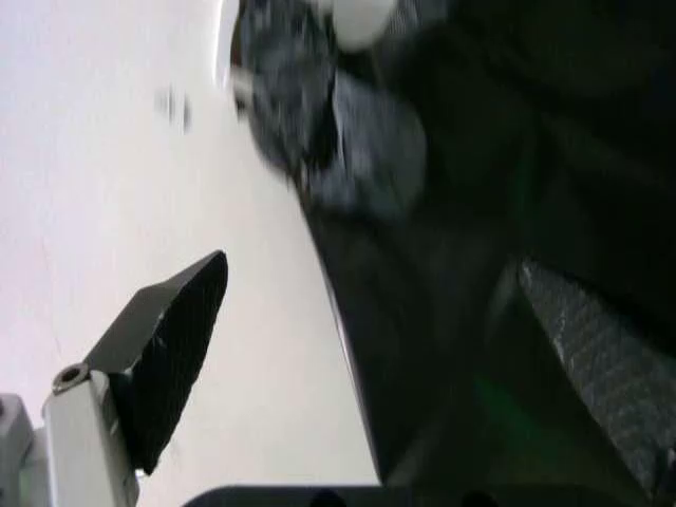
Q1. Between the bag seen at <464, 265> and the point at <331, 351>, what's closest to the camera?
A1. The bag seen at <464, 265>, I think.

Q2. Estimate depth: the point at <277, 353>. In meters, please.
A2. Close to 0.354 meters.

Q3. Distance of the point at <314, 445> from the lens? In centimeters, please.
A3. Its depth is about 40.8 centimeters.

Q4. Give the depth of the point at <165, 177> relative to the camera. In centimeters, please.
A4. Approximately 29.4 centimeters.

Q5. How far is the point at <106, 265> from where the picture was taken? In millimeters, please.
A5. Approximately 370 millimeters.

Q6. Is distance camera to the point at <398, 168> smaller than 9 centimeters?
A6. no

